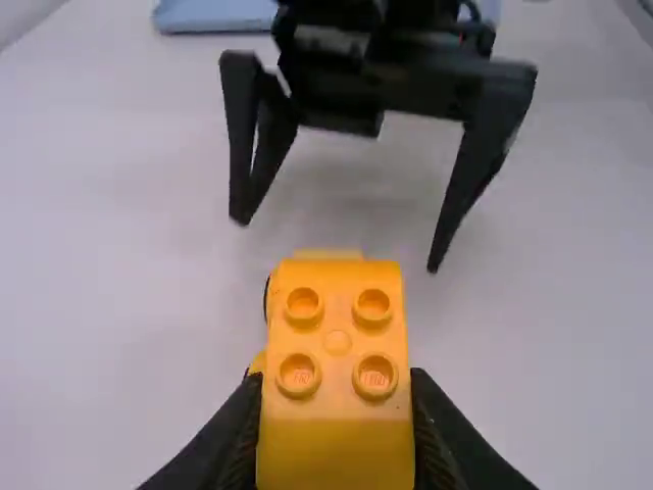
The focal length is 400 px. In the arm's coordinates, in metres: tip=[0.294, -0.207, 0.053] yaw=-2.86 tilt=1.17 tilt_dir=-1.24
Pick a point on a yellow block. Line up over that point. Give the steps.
Yellow block: at (337, 410)
Spot straight below the gripper: (337, 393)
Offset right in the image: about 0.001 m
Offset up in the image: about -0.008 m
Image right, in the arm's axes = (cos(yaw), sin(yaw)) = (cos(-2.86), sin(-2.86)) = (-0.961, -0.278)
Image up, in the arm's axes = (-sin(yaw), cos(yaw)) = (0.278, -0.961)
Move = offset right * image right + offset up * image up = 0.001 * (-0.961, -0.278) + (-0.008) * (0.278, -0.961) = (-0.003, 0.007) m
Target = tip + move = (0.294, -0.207) + (-0.003, 0.007) = (0.291, -0.200) m
Distance to move = sqrt((-0.003)^2 + 0.007^2) = 0.008 m
Lined up to begin with (within 0.02 m)? 0.008 < 0.02, so yes
